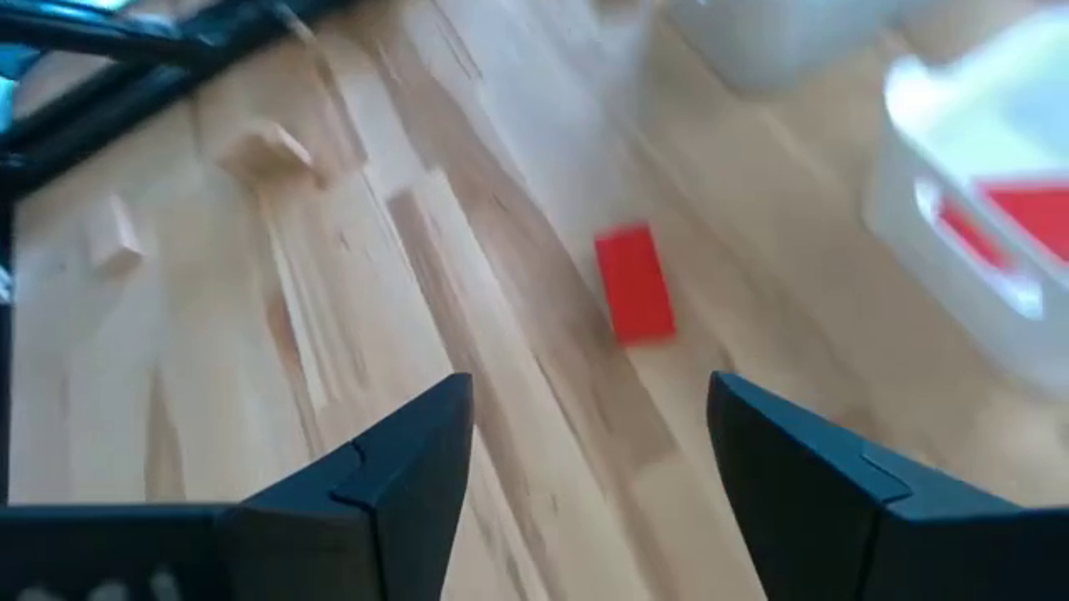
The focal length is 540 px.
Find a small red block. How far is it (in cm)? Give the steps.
Pixel: (637, 291)
Edges: (620, 229), (648, 341)
Apparent size = sqrt((648 - 620)^2 + (341 - 229)^2) = 115 px
True size ≈ 6.3 cm
Depth = focal length * true size / apparent size = 540 * 6.3 / 115 = 29.6 cm
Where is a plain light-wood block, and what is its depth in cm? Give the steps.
Pixel: (117, 252)
Edges: (88, 245), (132, 228)
Apparent size = sqrt((132 - 88)^2 + (245 - 228)^2) = 47 px
True size ≈ 3.7 cm
Depth = focal length * true size / apparent size = 540 * 3.7 / 47 = 42.5 cm
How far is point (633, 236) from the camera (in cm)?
29.3
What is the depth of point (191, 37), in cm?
44.4
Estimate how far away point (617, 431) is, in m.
0.271
